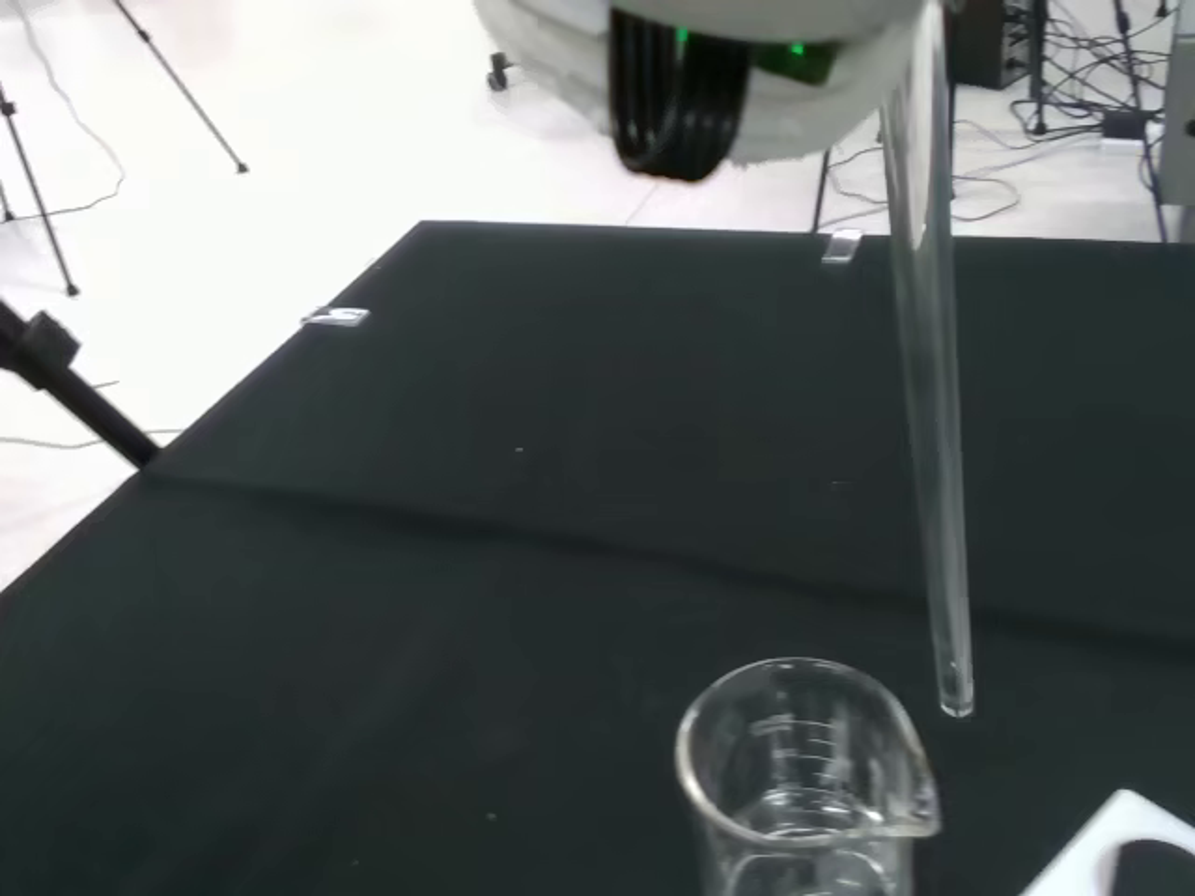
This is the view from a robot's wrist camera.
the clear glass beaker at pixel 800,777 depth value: 0.385m
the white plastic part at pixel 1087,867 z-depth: 0.300m
